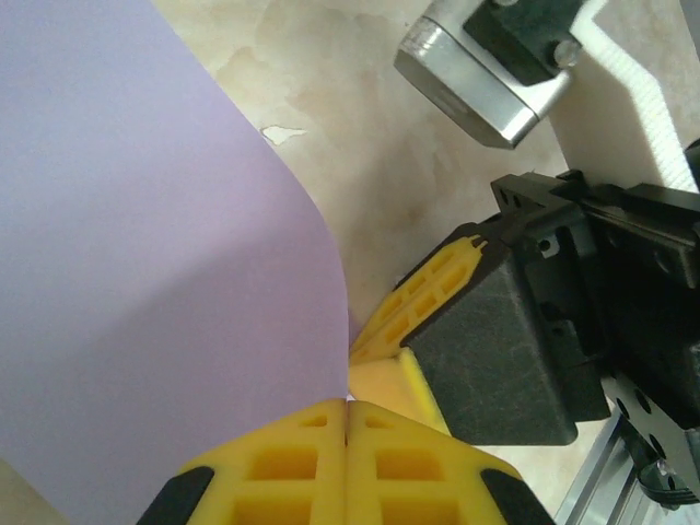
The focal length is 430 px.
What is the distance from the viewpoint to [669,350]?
9.1 centimetres

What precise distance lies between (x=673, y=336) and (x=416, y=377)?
5.9 centimetres

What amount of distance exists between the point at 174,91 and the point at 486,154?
0.475 feet

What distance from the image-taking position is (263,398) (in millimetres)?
136

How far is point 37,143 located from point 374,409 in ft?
0.353

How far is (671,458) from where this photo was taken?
0.342 feet

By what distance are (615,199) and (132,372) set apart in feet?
0.447

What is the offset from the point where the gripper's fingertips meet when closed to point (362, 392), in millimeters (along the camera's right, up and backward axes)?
(6, -7, -47)

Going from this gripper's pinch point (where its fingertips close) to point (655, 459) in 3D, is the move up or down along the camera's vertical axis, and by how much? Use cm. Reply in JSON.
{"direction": "down", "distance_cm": 7.7}

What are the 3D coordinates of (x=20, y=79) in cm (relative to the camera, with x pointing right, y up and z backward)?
(-8.3, 4.8, -11.0)

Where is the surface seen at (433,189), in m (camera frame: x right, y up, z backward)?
(0.039, 0.033, -0.187)

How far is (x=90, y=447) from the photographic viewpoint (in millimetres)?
109

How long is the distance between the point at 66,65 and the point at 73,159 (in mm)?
26

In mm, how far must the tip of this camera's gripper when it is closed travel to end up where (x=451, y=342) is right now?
38

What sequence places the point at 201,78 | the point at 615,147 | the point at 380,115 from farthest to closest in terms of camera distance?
the point at 380,115 > the point at 201,78 > the point at 615,147

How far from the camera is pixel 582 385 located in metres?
0.120

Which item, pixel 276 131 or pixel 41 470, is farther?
pixel 276 131

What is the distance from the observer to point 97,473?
0.360 feet

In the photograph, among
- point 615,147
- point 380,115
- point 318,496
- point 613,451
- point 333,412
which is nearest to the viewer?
point 318,496

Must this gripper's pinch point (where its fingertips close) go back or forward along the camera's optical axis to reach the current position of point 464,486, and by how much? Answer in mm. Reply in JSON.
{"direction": "back", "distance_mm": 33}

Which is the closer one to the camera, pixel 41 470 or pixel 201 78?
pixel 41 470

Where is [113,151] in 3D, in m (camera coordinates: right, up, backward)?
(-0.065, 0.032, -0.120)

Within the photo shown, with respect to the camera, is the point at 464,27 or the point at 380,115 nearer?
the point at 464,27

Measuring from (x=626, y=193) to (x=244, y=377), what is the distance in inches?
4.57

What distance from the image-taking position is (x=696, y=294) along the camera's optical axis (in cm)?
8.8

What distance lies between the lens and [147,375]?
11.8 centimetres

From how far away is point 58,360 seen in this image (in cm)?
10.8
